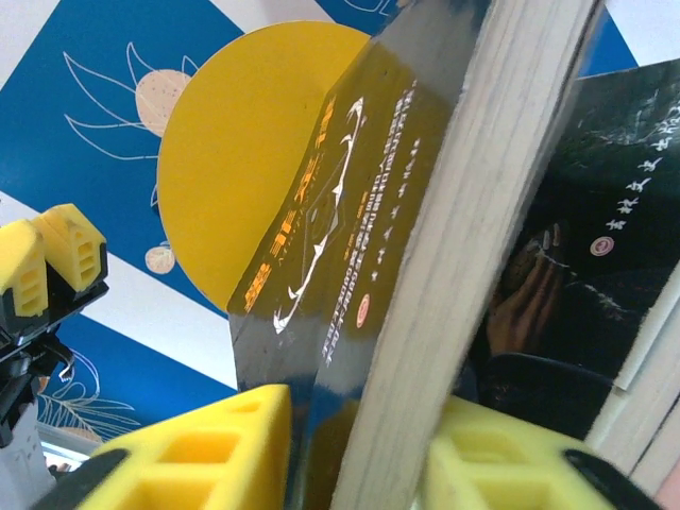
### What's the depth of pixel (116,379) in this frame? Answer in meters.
Depth: 0.775 m.

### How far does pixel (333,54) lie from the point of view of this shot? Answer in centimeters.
That's 25.3 cm.

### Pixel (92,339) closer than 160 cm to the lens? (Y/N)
Y

